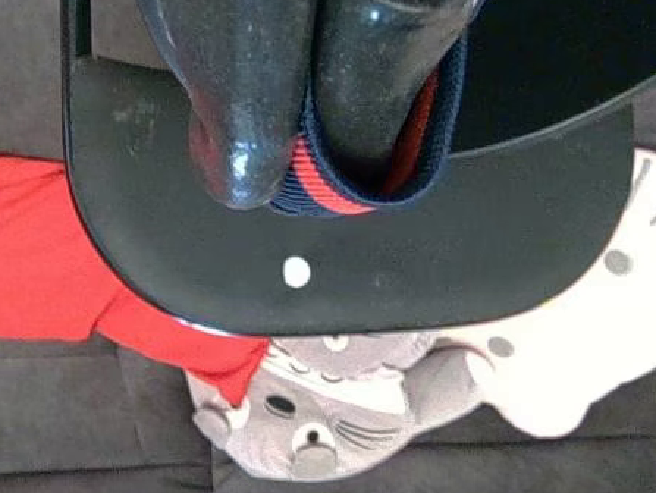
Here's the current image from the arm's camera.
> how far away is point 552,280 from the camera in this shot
17.1 inches
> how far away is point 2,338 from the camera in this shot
32.1 inches
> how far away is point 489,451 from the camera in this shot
39.2 inches
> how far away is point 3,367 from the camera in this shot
32.4 inches
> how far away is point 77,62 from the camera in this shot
14.0 inches
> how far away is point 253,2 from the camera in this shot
2.1 inches
